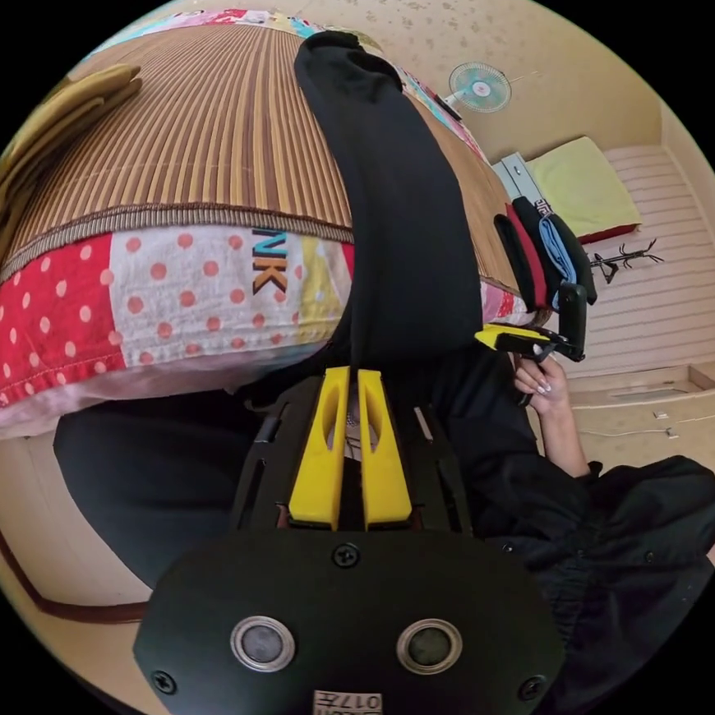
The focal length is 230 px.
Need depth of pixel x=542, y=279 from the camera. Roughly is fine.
Looks like 28 inches.

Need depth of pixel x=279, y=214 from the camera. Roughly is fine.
Looks like 7 inches.

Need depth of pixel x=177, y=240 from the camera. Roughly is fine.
Looks like 5 inches.

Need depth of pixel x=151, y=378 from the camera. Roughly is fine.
Looks like 6 inches.

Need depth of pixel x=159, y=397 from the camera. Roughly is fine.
Looks like 8 inches.

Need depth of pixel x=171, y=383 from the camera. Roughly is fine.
Looks like 7 inches.

